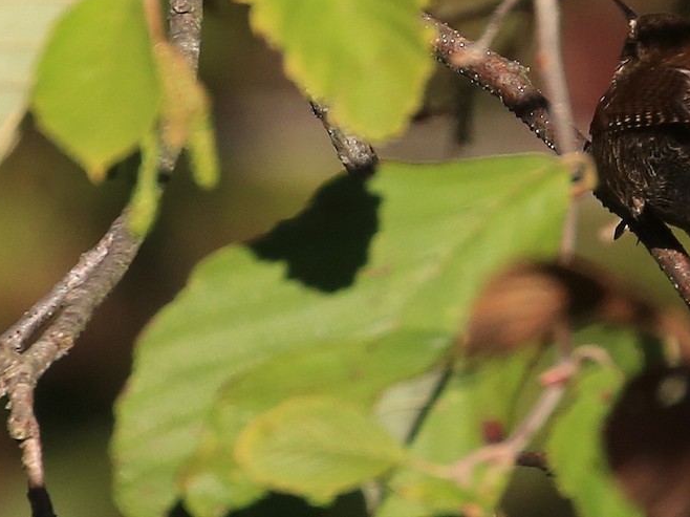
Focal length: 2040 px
The depth of the green leaf at [0, 58] is 54.0 centimetres.
The reddish brown leaf at [547, 306] lies at roughly 53.6 centimetres from the camera.
